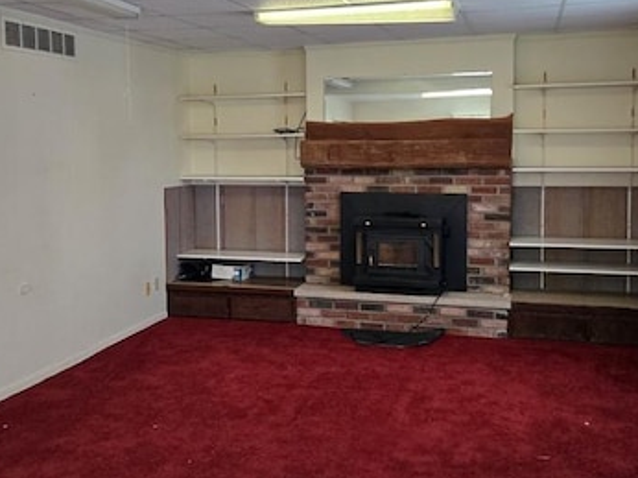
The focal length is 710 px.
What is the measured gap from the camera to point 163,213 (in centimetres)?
627

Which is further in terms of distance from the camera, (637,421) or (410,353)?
(410,353)

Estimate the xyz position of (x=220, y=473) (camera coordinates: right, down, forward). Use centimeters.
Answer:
(-47, 110, 341)

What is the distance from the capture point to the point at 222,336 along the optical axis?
5.76m

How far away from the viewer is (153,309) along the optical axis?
616 cm

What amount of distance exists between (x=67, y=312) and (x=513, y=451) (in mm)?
3054

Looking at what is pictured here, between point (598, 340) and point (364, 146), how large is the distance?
2.35 metres

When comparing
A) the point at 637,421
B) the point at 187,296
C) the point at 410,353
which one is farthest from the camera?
the point at 187,296

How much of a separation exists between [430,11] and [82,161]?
2.65 metres

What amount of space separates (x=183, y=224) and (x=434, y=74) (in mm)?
2664

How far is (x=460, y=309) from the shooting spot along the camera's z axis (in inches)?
227

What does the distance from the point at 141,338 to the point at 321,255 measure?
1.71 metres

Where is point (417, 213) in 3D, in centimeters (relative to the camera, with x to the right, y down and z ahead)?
(82, -22, 600)

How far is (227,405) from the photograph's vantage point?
14.1ft

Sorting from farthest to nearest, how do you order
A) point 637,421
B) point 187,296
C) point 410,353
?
point 187,296
point 410,353
point 637,421

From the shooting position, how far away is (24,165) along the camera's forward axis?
4418 mm

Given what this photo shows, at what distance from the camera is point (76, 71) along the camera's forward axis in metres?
4.91

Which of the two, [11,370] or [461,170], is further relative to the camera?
[461,170]

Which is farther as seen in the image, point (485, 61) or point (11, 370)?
point (485, 61)

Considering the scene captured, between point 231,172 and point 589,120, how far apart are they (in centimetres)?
316

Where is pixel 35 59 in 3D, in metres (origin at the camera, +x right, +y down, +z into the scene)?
(-1.86, -1.17, 4.48)

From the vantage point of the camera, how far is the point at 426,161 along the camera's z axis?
231 inches

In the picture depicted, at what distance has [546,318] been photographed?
18.5 ft
